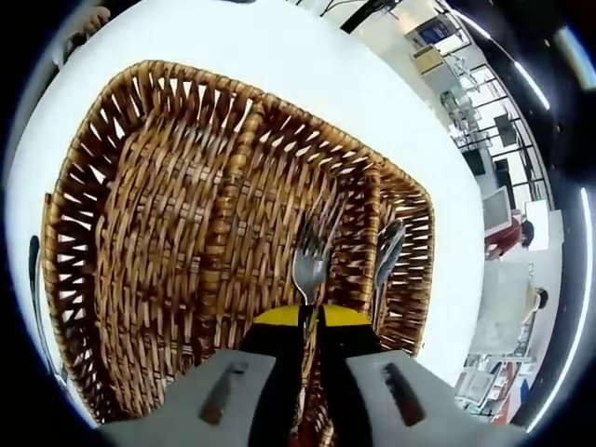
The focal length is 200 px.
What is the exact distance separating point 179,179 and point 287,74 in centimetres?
14.7

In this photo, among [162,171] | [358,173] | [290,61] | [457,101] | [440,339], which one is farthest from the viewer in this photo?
[457,101]

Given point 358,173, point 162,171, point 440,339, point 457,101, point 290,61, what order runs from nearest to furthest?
1. point 162,171
2. point 358,173
3. point 290,61
4. point 440,339
5. point 457,101

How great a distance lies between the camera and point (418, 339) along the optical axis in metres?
0.132

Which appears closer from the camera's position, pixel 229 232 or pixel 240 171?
pixel 240 171

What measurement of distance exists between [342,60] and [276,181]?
227mm

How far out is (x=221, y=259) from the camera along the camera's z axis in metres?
0.071

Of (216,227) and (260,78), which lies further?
(260,78)

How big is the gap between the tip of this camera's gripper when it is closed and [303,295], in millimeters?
16

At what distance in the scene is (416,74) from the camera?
3062 mm

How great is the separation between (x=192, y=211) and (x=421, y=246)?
0.186 m

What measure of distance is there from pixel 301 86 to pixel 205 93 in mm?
120

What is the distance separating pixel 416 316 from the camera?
0.143 metres

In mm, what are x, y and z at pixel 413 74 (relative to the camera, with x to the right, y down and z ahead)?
(2123, -2910, 2836)

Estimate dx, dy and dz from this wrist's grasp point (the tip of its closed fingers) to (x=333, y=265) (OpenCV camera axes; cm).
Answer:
(0.6, -2.0, 0.9)

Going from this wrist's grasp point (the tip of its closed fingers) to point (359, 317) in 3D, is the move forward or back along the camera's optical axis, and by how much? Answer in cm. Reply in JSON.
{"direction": "back", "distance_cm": 3.3}

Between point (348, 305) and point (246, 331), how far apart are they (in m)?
0.069

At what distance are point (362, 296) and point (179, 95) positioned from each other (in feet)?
0.524

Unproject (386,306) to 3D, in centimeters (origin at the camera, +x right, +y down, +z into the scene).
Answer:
(7.6, 9.0, 17.0)

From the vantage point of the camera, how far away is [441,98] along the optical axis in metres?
3.638

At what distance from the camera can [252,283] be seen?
0.115 metres

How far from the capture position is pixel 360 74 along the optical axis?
9.09 inches

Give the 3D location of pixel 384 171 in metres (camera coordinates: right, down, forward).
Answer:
(0.054, -0.032, 0.132)

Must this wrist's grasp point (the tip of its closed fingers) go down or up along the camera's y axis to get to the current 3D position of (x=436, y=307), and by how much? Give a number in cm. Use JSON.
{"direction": "down", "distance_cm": 10.2}

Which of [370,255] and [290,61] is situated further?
[290,61]

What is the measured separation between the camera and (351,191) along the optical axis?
142 mm

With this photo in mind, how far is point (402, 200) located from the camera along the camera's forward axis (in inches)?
6.91
